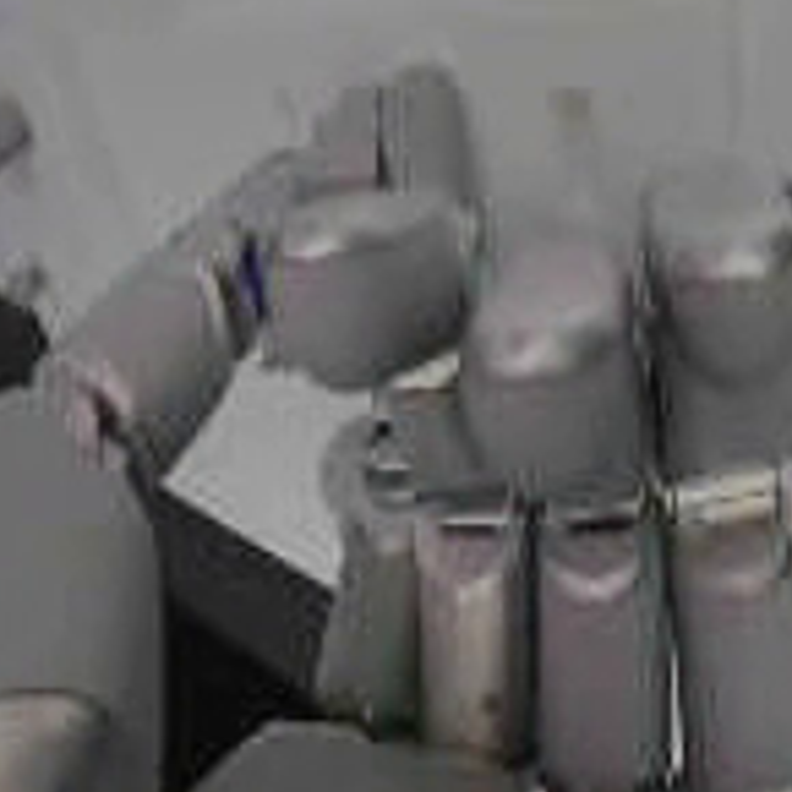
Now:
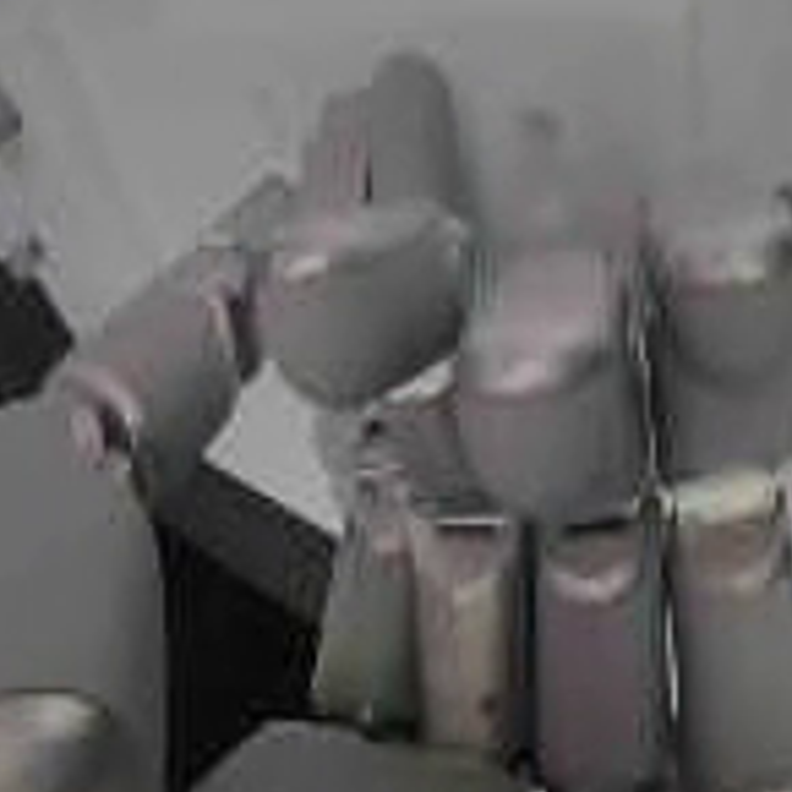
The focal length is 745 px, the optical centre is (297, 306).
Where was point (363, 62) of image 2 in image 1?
[379, 58]
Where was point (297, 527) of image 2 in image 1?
[296, 581]
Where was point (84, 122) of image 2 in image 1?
[95, 136]
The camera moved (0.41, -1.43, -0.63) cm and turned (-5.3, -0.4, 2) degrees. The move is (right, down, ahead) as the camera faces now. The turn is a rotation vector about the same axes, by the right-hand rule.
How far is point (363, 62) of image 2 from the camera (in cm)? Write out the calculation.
In image 1: (379, 58)
Lens distortion: too large to triangulate
Depth ≈ 13.4 cm
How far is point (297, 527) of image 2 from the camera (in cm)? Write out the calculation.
In image 1: (296, 581)
Lens distortion: too large to triangulate
Depth ≈ 37.7 cm
